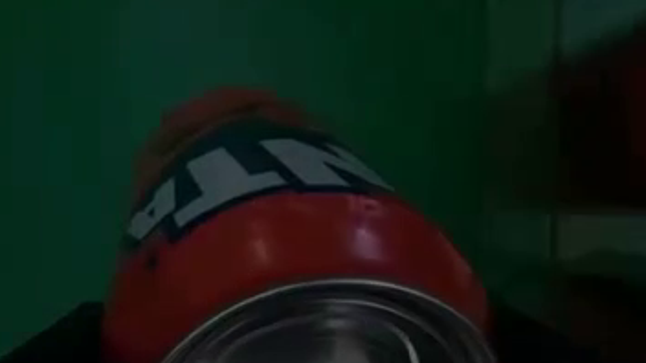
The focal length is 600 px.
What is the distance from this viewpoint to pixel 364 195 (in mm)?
89

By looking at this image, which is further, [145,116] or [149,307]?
[145,116]

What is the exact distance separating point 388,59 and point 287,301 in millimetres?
228

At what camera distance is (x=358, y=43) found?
0.959 ft

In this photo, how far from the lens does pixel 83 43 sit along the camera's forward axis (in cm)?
28.0

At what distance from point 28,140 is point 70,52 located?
4.8 cm

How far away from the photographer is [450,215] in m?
0.292

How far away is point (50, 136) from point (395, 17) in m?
0.174

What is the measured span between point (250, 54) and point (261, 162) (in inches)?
7.86

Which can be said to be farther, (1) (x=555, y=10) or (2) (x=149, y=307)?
(1) (x=555, y=10)

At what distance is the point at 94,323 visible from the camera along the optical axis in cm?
8.8

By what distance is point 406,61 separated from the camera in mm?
294

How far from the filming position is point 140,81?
0.926 ft

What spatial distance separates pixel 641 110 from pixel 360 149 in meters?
0.131

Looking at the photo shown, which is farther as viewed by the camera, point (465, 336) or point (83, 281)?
point (83, 281)

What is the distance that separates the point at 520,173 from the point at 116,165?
0.620ft

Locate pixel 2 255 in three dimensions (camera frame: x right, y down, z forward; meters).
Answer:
(-0.156, 0.036, 0.271)

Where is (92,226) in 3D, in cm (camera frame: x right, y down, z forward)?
(-11.1, 2.1, 27.6)

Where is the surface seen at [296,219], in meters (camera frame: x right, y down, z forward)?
(-0.004, 0.005, 0.084)

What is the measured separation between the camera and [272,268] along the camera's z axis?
0.079 metres

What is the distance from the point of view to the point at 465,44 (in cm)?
29.6
